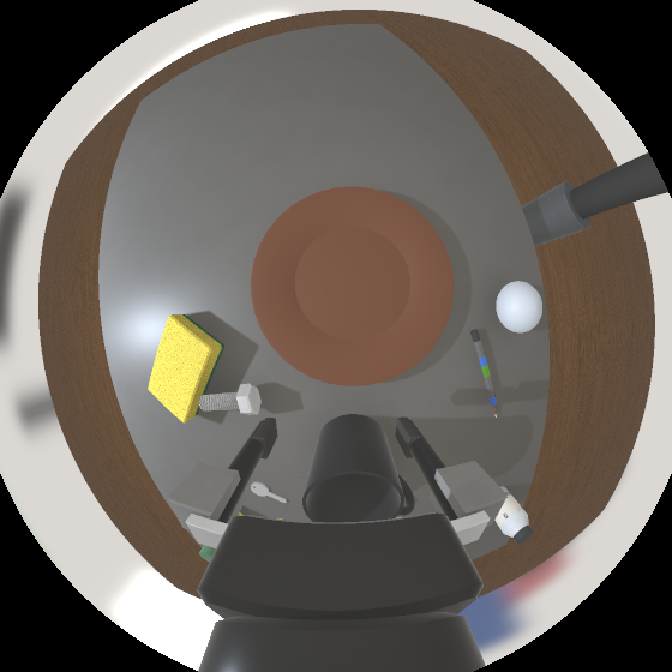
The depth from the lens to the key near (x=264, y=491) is 9.9 in.
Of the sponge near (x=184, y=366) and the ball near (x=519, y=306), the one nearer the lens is the ball.
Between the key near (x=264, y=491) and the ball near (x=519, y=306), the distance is 14.9 in.
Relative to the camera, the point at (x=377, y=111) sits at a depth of 7.8 in.
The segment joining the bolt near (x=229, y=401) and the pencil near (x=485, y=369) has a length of 11.2 in.
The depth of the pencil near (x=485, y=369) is 8.5 in.
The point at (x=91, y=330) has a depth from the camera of 42.2 in.
